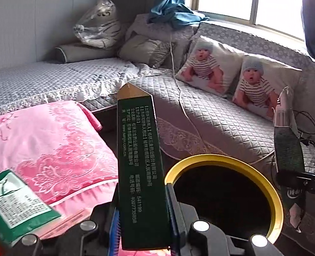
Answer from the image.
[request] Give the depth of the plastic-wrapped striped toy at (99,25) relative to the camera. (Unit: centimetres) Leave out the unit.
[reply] 161.5
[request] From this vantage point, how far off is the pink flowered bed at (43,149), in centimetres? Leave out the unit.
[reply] 35.9
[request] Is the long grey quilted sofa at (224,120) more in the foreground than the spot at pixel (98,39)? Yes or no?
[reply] yes
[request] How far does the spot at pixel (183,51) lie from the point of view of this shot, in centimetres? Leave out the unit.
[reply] 153.2
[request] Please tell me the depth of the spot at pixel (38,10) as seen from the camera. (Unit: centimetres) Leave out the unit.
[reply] 132.0
